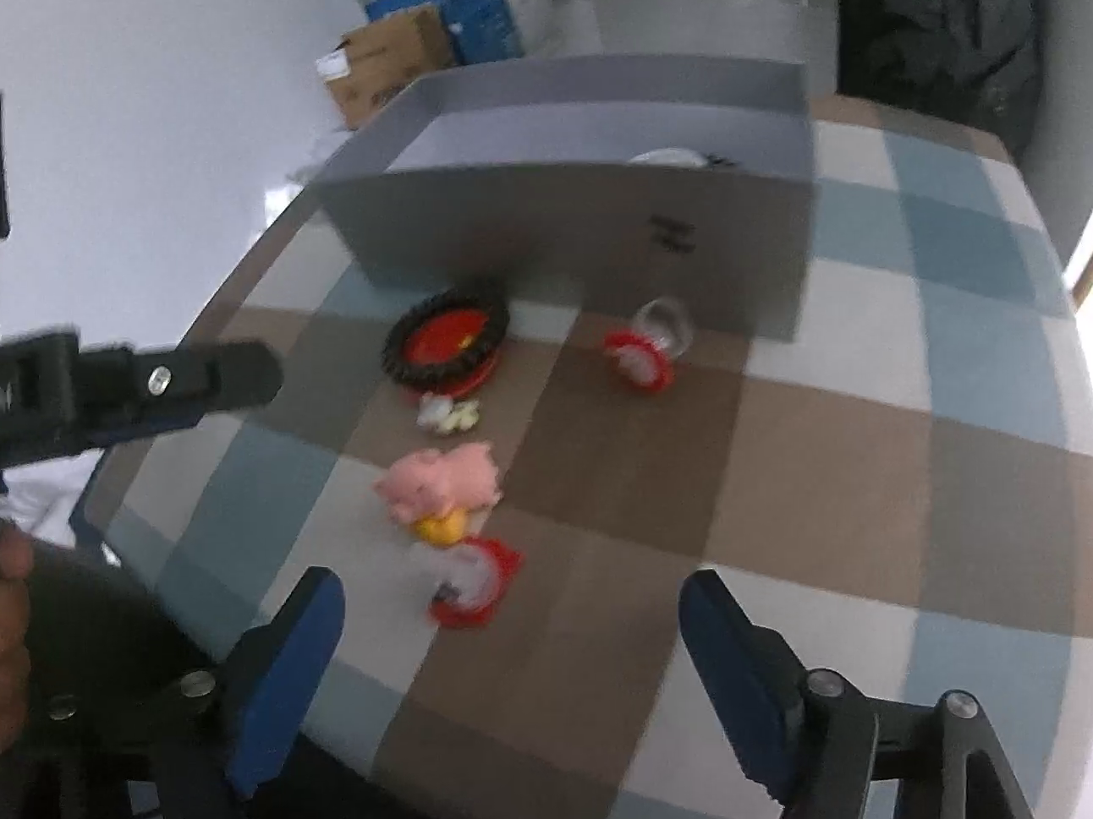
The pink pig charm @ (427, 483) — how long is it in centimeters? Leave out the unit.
3.5

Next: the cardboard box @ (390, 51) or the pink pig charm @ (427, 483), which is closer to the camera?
pink pig charm

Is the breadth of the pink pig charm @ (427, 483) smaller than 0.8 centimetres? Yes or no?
No

